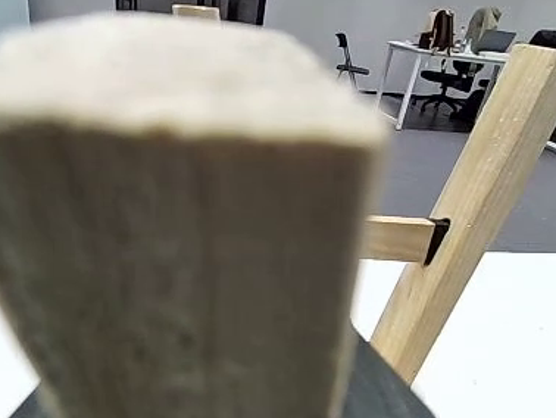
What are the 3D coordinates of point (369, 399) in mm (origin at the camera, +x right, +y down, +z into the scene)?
(14, 28, 63)

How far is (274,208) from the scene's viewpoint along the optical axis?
0.046 metres

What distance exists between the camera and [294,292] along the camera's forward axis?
0.159 ft

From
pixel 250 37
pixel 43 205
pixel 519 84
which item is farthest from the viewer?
pixel 519 84

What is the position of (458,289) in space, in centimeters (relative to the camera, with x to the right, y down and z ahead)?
(7.8, 3.5, 19.7)

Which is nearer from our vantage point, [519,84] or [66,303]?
[66,303]

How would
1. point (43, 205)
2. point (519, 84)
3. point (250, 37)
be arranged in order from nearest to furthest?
point (43, 205) → point (250, 37) → point (519, 84)

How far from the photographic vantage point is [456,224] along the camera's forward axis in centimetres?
18.9

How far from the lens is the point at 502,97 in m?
0.178

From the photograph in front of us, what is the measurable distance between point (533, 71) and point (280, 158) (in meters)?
0.157

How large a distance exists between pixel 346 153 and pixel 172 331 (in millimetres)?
27

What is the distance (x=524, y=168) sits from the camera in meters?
0.178

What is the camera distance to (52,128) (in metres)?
0.041

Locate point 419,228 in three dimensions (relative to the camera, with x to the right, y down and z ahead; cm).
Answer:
(5.9, 0.9, 19.2)

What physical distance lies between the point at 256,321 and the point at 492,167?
157 millimetres

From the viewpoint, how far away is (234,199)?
4.5 cm

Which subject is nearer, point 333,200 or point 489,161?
point 333,200

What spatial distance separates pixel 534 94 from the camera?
0.547 feet

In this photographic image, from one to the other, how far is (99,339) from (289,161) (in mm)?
28

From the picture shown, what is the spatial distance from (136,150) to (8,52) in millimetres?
21

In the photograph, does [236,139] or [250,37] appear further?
[250,37]

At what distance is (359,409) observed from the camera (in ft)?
0.201
